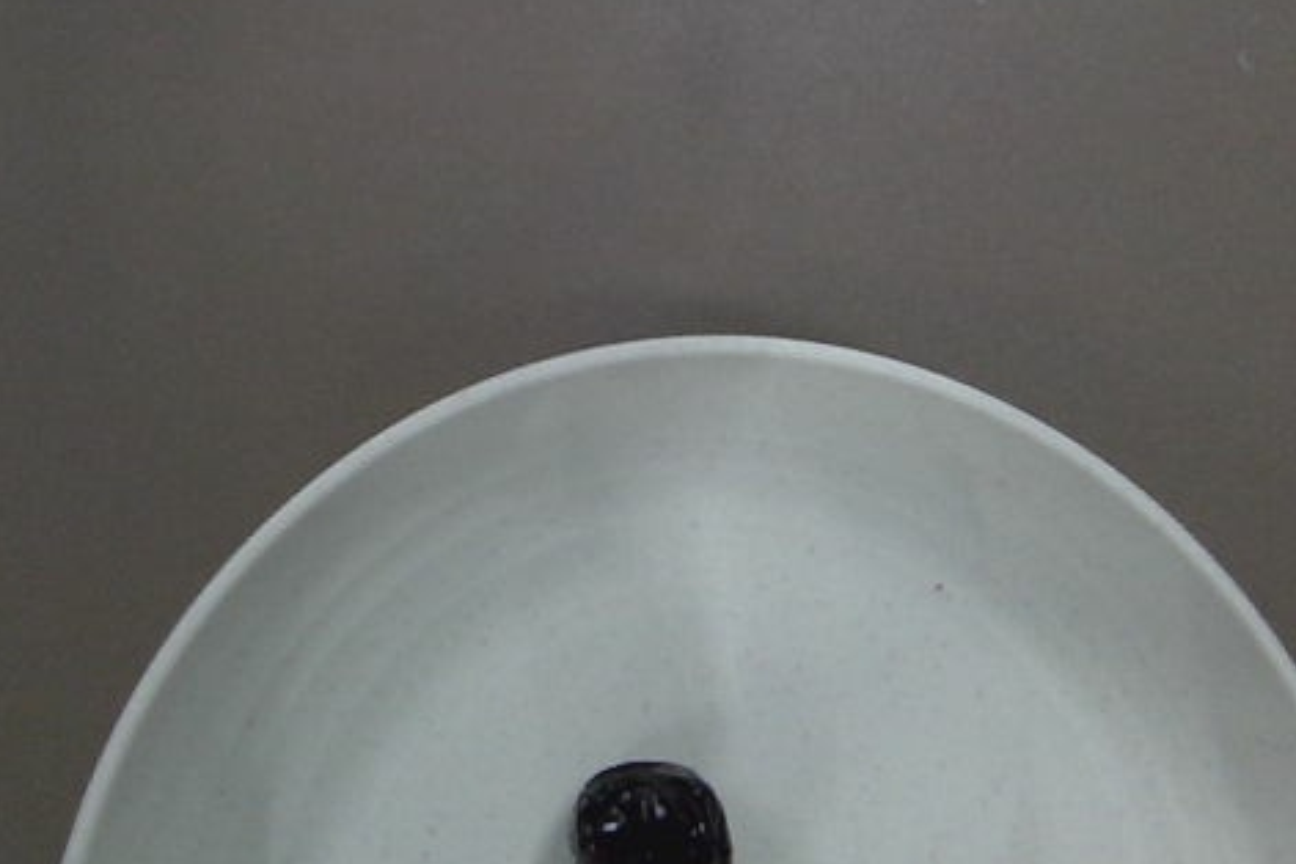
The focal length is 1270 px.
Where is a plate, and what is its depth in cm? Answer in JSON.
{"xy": [1000, 730], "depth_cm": 21.2}
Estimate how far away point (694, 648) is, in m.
0.213
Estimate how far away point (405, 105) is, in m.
0.233
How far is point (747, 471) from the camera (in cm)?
21.4
